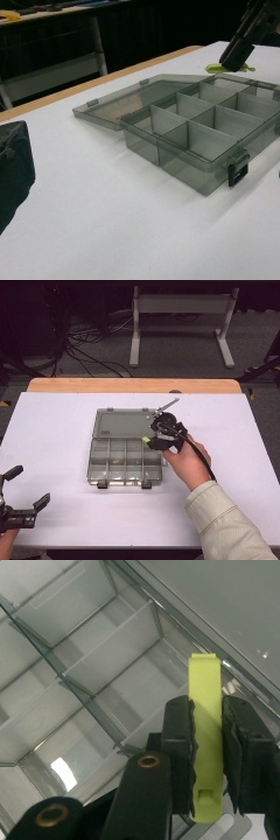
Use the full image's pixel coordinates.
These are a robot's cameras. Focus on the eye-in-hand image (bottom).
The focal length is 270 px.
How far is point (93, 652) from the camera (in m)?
0.141
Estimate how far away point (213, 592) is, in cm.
18.7
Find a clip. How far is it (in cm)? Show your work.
Position in the image: (205, 706)
Edge pixels: (205, 654), (208, 821)
Size in pixels = √((208 - 205)² + (821 - 654)²) = 167 px
Actual size ≈ 5.5 cm
Distance from the camera = focal length · actual size / size in pixels = 270 · 5.5 / 167 = 8.9 cm
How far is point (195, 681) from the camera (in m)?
0.091
